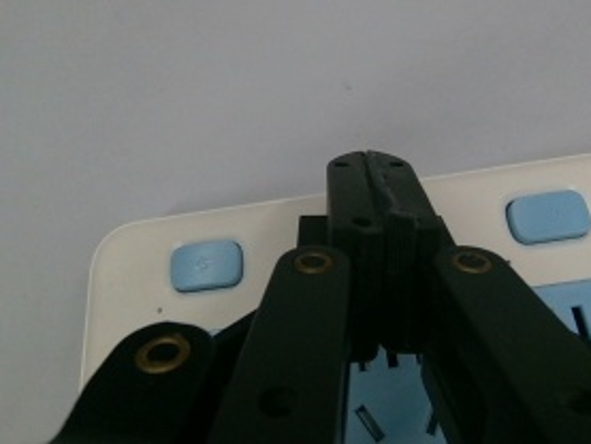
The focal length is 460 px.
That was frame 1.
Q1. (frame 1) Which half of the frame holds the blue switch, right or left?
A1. right

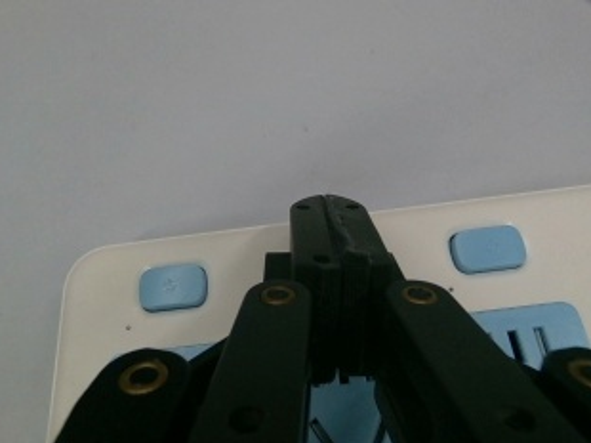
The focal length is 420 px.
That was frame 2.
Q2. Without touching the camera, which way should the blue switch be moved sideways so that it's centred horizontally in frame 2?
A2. left

